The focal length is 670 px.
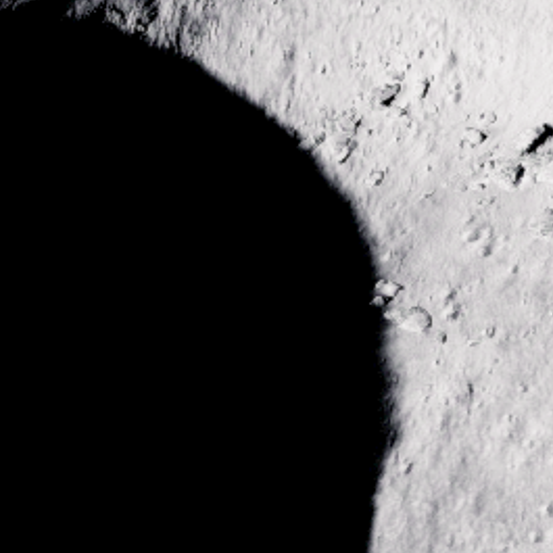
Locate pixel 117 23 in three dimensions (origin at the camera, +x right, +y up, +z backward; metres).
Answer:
(-10.72, 17.33, -44.15)

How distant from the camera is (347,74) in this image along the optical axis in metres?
35.0

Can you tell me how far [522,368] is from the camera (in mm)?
17666

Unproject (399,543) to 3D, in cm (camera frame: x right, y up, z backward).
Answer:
(259, -547, -1445)

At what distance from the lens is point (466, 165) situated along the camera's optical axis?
89.0ft

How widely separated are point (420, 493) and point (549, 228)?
34.9ft

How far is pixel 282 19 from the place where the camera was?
39324 millimetres

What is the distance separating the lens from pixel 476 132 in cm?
2773

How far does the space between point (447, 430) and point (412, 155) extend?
51.4ft

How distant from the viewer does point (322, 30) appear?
37385 mm

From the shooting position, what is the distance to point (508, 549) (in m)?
13.1

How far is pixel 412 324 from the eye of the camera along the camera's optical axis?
21423mm

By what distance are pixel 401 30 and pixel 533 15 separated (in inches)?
269

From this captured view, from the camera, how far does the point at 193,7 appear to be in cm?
4301

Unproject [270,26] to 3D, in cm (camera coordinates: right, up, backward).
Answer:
(-32, 1541, -3949)

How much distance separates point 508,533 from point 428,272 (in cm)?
1111

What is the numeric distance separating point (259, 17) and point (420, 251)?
893 inches
